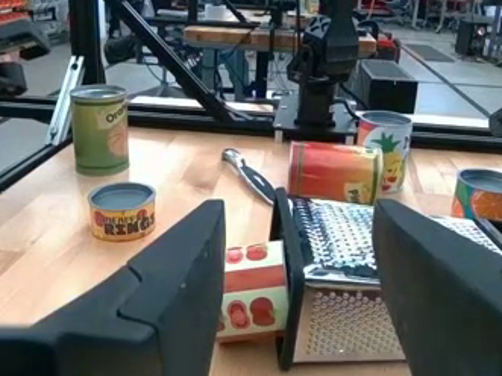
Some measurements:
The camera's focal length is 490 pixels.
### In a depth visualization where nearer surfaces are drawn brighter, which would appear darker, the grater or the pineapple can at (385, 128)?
The pineapple can

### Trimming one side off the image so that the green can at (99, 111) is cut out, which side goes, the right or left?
Left

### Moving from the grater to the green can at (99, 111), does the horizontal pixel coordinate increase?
No

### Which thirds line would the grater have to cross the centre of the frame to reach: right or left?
Left

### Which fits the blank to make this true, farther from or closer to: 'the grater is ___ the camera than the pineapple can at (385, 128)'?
Closer to

